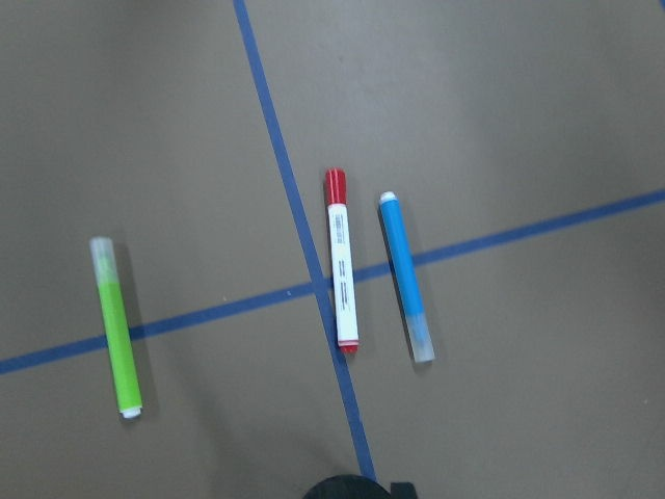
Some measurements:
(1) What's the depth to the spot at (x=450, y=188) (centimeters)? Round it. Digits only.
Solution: 41
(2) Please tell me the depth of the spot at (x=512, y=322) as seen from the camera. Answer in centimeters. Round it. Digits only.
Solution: 39
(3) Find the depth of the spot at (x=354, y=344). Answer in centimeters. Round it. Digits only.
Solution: 36
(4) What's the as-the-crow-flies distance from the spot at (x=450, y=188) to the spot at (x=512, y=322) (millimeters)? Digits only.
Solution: 121
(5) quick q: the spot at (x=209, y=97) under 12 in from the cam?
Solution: no
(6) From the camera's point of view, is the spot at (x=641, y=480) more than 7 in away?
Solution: yes
